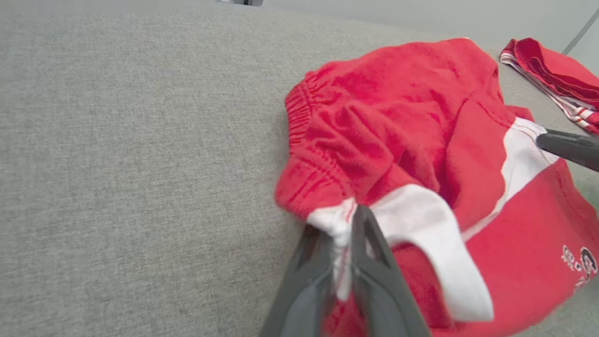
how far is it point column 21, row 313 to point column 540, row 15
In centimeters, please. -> 117.8
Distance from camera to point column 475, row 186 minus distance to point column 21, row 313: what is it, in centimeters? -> 4.8
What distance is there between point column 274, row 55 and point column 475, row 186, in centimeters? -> 19.2
